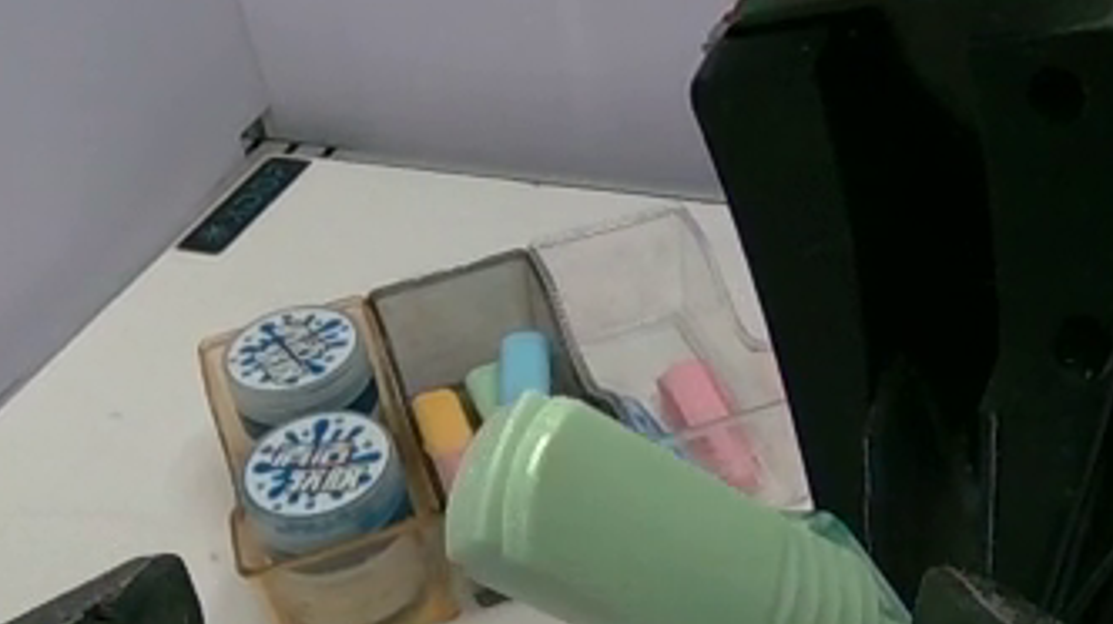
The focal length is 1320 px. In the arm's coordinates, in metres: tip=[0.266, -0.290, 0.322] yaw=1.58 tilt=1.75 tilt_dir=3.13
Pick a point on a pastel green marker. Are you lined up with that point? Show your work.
Pastel green marker: at (578, 518)
Spot straight below the gripper: (547, 593)
Gap right in the picture ≈ 0.006 m
Gap up in the picture ≈ -0.007 m (as if seen from straight overhead; perspective puts the point's pixel above the landing spot)
Picture right, in the arm's axes = (cos(yaw), sin(yaw)) = (cos(1.58), sin(1.58)) = (-0.009, 1.000)
Picture up, in the arm's axes = (-sin(yaw), cos(yaw)) = (-1.000, -0.009)
Move = gap right × picture right + gap up × picture up = 0.006 × (-0.009, 1.000) + (-0.007) × (-1.000, -0.009) = (0.007, 0.006) m
Goal = tip + move = (0.266, -0.290) + (0.007, 0.006) = (0.273, -0.284) m
Distance to move = √(0.007² + 0.006²) = 0.009 m
Lined up (within 0.02 m)? 0.009 < 0.02, so yes
